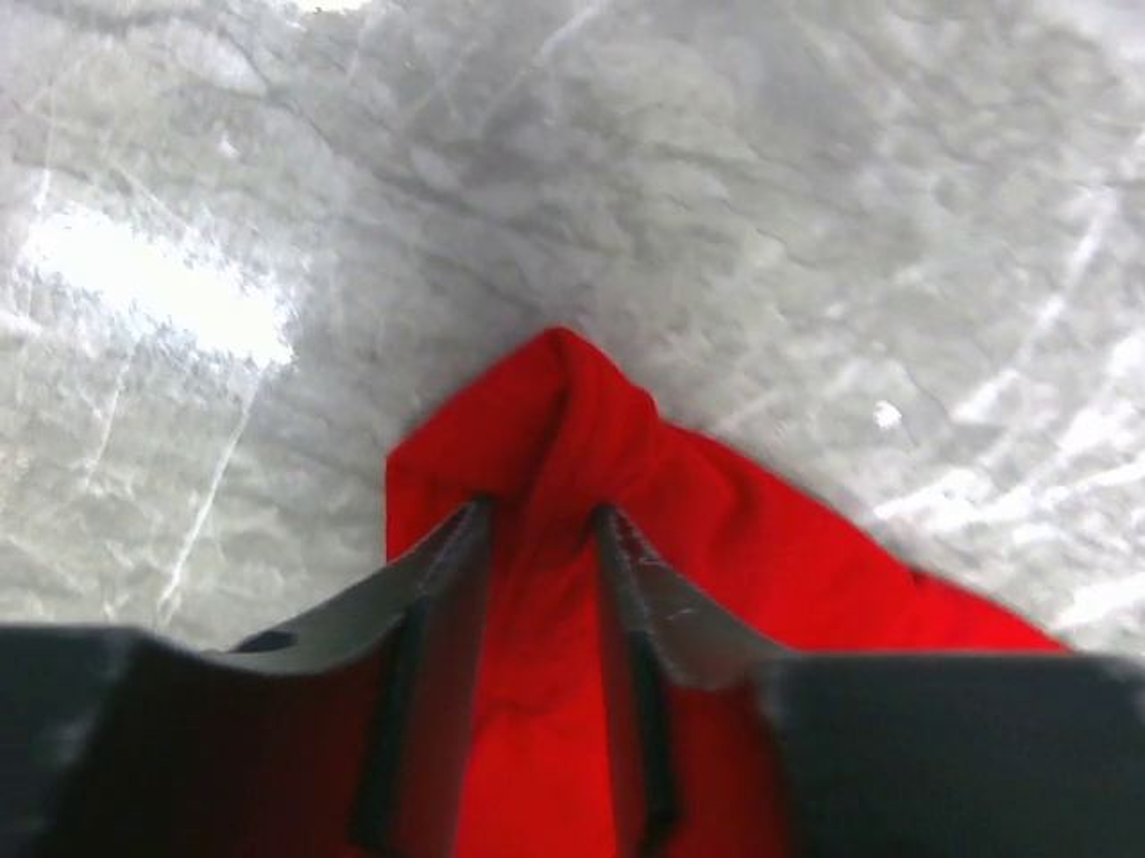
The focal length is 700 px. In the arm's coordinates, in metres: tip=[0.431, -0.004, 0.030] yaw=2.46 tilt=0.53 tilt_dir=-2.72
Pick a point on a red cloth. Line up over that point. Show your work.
Red cloth: at (555, 433)
Spot straight below the gripper: (533, 496)
Error right in the picture ≈ 0.006 m
Error up in the picture ≈ 0.015 m
Picture right, in the arm's axes = (cos(yaw), sin(yaw)) = (cos(2.46), sin(2.46)) = (-0.777, 0.630)
Picture up, in the arm's axes = (-sin(yaw), cos(yaw)) = (-0.630, -0.777)
Move = error right × picture right + error up × picture up = 0.006 × (-0.777, 0.630) + 0.015 × (-0.630, -0.777) = (-0.014, -0.008) m
Goal = tip + move = (0.431, -0.004) + (-0.014, -0.008) = (0.417, -0.012) m
Distance to move = √((-0.014)² + (-0.008)²) = 0.016 m
Lined up before moving (within 0.02 m)? 0.016 < 0.02, so yes
